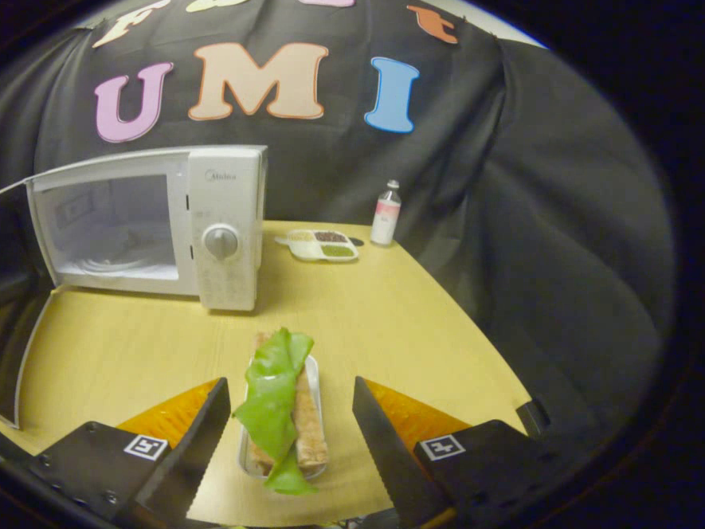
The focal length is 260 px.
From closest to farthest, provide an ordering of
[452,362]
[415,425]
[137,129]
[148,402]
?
[415,425] < [148,402] < [452,362] < [137,129]

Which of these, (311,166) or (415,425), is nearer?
(415,425)

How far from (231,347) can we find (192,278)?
0.141 metres

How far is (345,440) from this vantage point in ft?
0.745

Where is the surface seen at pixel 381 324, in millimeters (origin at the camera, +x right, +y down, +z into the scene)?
(53, 117, 433)

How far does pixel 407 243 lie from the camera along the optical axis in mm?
972

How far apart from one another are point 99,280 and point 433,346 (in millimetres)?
625

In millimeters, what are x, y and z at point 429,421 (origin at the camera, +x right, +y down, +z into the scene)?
(41, 79, 94)

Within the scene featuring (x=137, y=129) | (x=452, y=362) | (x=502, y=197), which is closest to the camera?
(x=452, y=362)

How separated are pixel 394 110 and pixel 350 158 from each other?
0.244 m

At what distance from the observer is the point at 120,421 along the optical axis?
0.144 metres

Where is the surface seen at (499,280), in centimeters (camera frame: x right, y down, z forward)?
(56.5, 5.6, 85.8)

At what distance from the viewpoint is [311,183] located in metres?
0.740

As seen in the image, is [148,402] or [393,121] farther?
[393,121]

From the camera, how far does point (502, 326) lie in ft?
2.761

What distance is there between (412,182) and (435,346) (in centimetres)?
63.2

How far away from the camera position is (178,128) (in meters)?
0.504

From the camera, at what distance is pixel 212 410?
0.302 ft

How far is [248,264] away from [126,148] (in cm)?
68.2

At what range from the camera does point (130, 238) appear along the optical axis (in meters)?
0.309

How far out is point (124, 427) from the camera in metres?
0.051

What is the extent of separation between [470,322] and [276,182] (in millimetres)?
664
